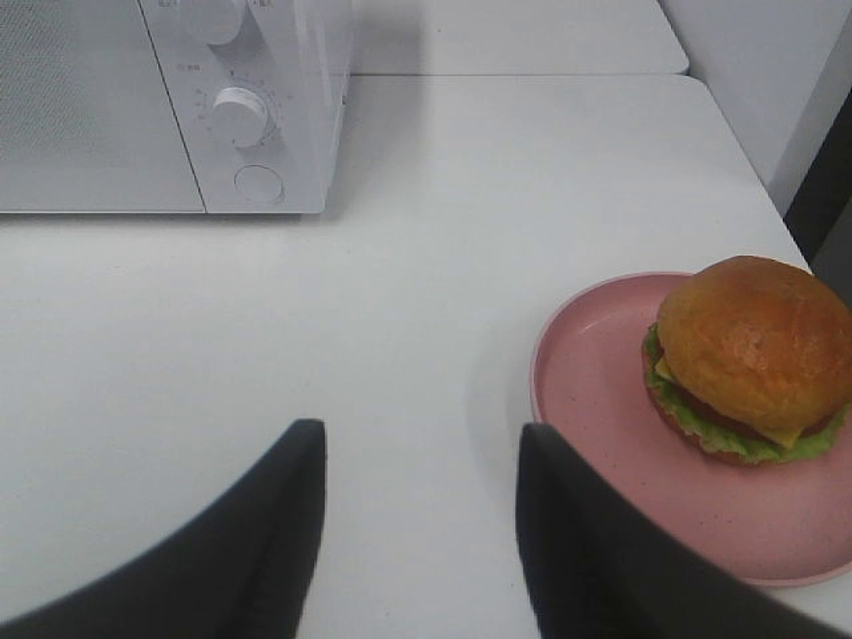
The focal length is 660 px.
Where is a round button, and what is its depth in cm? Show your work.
Pixel: (258, 183)
Opposite edges: (237, 173), (281, 195)
Apparent size = sqrt((281 - 237)**2 + (195 - 173)**2) = 49 px
Physical size ~ 3.5 cm
Depth = focal length * physical size / apparent size = 660 * 3.5 / 49 = 47.1 cm
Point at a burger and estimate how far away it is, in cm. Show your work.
Pixel: (747, 346)
Opposite edges: (746, 256), (746, 463)
Apparent size = 463 - 256 = 207 px
Physical size ~ 11.3 cm
Depth = focal length * physical size / apparent size = 660 * 11.3 / 207 = 36.0 cm
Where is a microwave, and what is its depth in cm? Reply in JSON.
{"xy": [143, 105], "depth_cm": 45.0}
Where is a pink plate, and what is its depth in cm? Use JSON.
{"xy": [774, 525], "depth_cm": 35.5}
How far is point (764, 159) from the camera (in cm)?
58.1
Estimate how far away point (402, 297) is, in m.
0.481
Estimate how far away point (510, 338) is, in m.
0.453
